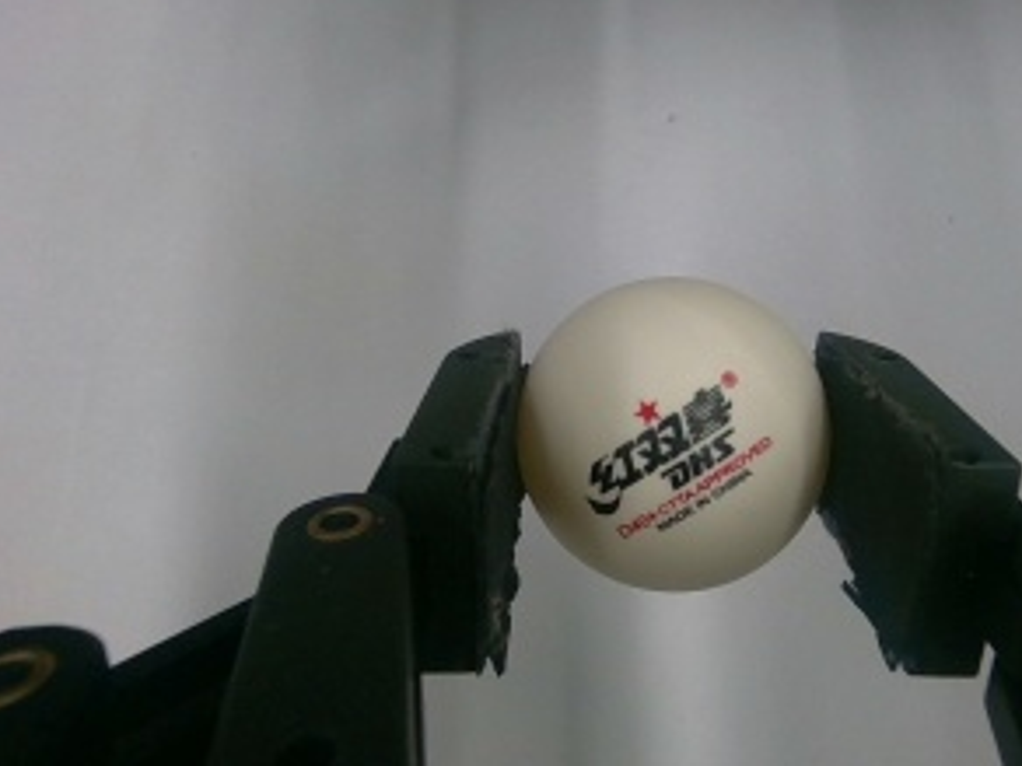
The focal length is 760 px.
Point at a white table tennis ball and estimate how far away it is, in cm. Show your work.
Pixel: (670, 400)
Edge pixels: (673, 278), (673, 589)
Size in the image = 589 - 278 = 311 px
Real size: about 3.7 cm
Depth = focal length * real size / size in the image = 760 * 3.7 / 311 = 9.0 cm
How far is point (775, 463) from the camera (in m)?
0.086
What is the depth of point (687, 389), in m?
0.083
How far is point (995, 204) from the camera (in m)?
0.195
